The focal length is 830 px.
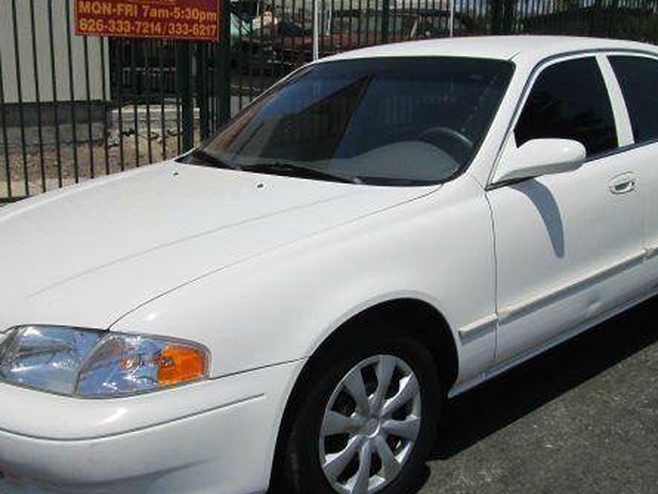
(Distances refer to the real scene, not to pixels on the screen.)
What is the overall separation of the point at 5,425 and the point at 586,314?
249 cm

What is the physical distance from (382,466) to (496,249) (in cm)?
91

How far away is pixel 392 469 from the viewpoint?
9.61ft

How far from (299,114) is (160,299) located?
1.73 meters

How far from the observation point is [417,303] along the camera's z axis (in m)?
2.89

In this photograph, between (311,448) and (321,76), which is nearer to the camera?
(311,448)

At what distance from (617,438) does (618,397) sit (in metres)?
0.43

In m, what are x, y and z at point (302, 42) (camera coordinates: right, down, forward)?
(-0.27, -2.05, 8.34)

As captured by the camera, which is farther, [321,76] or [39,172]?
[39,172]

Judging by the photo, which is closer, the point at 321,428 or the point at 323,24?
the point at 321,428

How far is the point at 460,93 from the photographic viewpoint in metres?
3.54

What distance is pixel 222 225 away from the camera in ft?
9.42

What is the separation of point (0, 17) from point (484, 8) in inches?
217

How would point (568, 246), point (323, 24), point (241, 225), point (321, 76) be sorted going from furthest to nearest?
point (323, 24) > point (321, 76) > point (568, 246) > point (241, 225)

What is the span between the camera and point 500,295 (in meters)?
3.20

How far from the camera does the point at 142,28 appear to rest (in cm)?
666

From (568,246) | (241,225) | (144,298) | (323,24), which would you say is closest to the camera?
(144,298)

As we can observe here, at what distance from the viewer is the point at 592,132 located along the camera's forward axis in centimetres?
386

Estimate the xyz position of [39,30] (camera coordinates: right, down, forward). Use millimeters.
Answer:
(-3064, -2290, 8779)

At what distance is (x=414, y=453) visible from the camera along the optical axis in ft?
9.90

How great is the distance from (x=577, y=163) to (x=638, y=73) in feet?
4.48

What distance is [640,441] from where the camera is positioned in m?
3.51

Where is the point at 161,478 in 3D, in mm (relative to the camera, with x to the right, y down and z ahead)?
(-473, 654, 2346)
